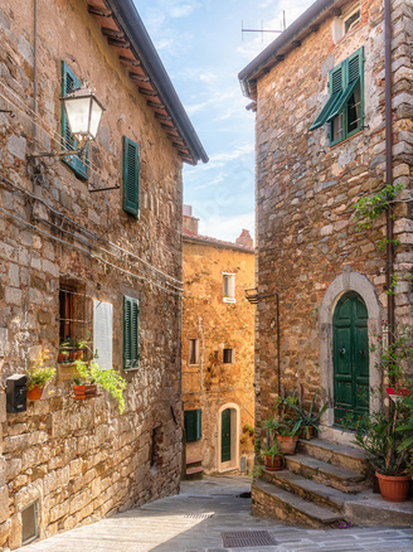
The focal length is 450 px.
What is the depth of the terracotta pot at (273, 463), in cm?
718.0
